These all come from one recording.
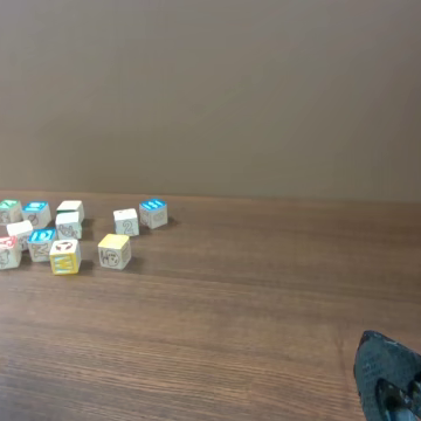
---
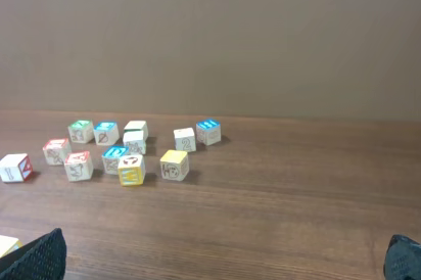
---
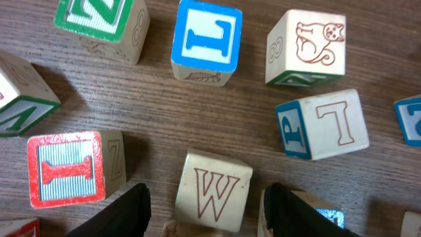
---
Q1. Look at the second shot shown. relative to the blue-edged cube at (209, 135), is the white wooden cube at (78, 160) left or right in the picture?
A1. left

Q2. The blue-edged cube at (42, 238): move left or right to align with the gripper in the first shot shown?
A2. right

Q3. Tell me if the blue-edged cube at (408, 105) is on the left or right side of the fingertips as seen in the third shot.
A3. right

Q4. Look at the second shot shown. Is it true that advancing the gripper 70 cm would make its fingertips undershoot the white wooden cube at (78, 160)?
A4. no

